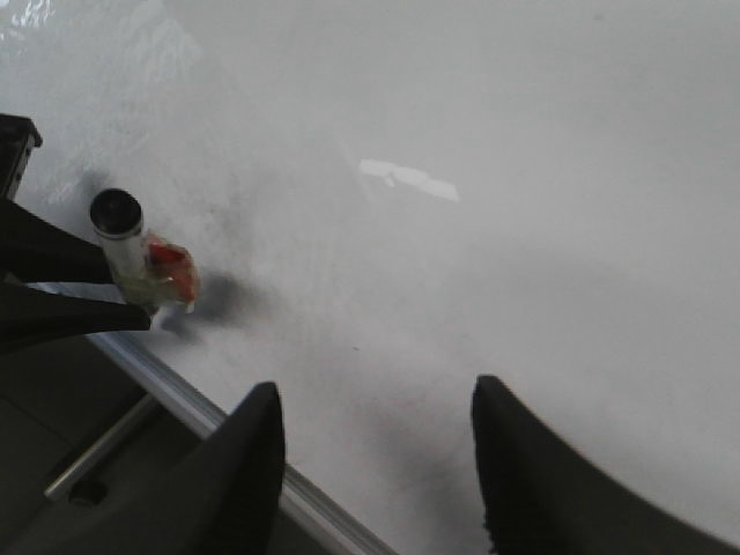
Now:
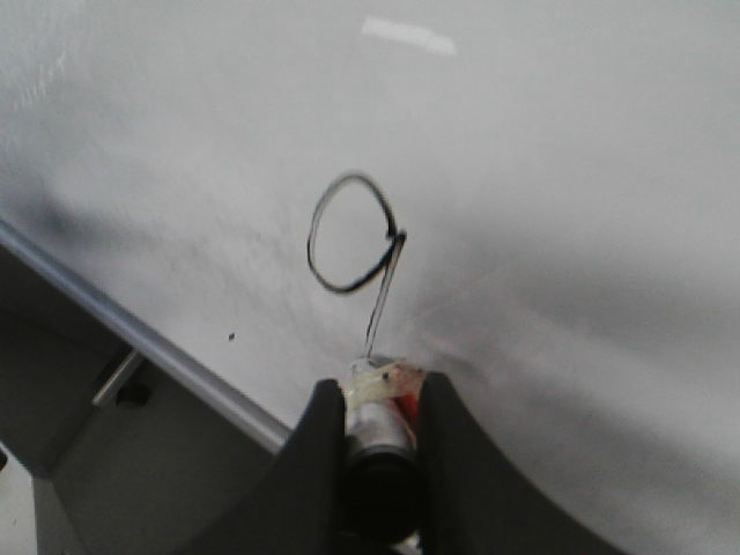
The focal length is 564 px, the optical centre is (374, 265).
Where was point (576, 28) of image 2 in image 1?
[446, 15]
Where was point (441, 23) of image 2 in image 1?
[359, 22]
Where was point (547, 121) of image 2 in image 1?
[429, 87]
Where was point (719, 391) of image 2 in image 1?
[556, 298]
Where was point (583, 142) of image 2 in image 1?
[453, 99]
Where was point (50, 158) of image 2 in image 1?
[56, 170]
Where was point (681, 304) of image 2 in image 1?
[524, 223]
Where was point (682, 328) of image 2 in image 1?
[526, 245]
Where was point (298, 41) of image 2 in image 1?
[261, 46]
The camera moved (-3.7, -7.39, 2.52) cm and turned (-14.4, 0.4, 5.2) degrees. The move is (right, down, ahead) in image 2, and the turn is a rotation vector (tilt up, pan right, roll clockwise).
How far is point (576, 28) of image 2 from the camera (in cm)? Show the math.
Match in image 1: (446, 15)
Lens distortion: small
Corrected for the turn = (446, 15) rotated by (14.4, -0.4, -5.2) degrees = (420, -187)
Shift in y = -187 - 28 = -215 px
Pixels from centre = -187 - 265 = -452 px
Depth = (focal length * move down - pixels from centre * move ahead) / shift = (564 * (-7.39) - (-452) * 2.52) / (-215) = (-4167.96 - (-1139.04)) / (-215) = -3028.92 / (-215) = 14.1 cm
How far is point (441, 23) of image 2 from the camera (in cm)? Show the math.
Match in image 1: (359, 22)
Lens distortion: small
Corrected for the turn = (359, 22) rotated by (14.4, -0.4, -5.2) degrees = (320, -168)
Shift in y = -168 - 23 = -191 px
Pixels from centre = -168 - 265 = -433 px
Depth = (focal length * move down - pixels from centre * move ahead) / shift = (564 * (-7.39) - (-433) * 2.52) / (-191) = (-4167.96 - (-1091.16)) / (-191) = -3076.8 / (-191) = 16.1 cm
